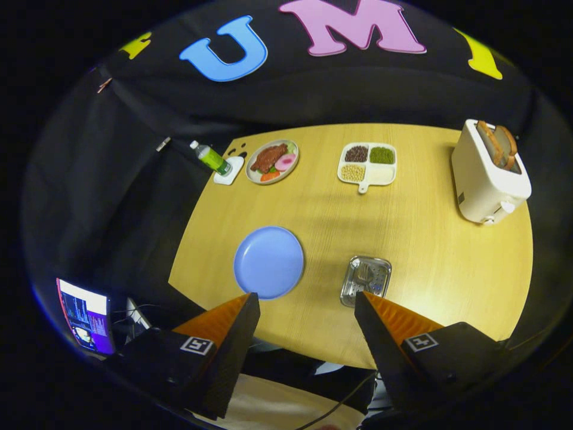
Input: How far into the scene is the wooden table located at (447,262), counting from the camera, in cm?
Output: 28.8 centimeters, roughly.
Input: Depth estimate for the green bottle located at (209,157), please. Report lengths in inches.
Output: It's about 26.0 inches away.
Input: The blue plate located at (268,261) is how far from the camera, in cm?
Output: It's 49.0 centimeters away.
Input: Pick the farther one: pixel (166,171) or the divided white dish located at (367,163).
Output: Pixel (166,171), I'd say.
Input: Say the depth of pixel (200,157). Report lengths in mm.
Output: 654 millimeters.
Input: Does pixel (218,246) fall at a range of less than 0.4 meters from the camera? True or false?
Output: False.
